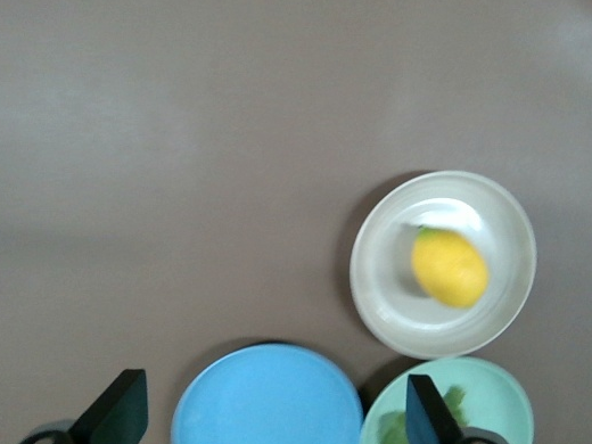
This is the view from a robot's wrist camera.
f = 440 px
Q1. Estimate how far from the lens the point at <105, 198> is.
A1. approximately 0.440m

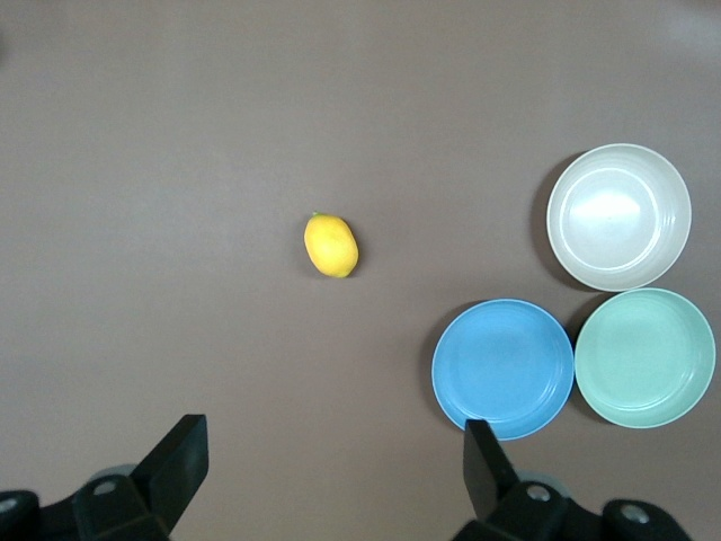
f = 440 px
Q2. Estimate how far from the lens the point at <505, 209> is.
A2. approximately 0.606m

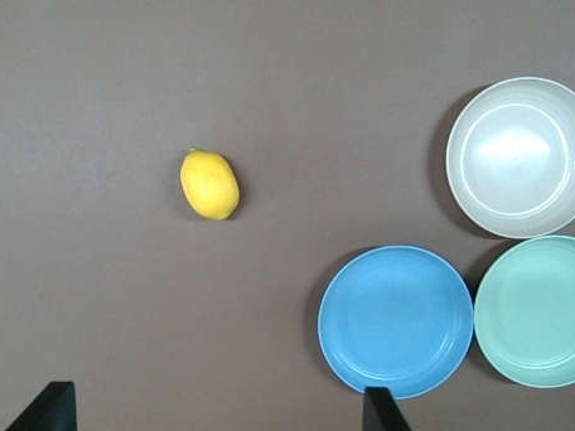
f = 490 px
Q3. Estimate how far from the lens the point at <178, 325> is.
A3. approximately 0.619m

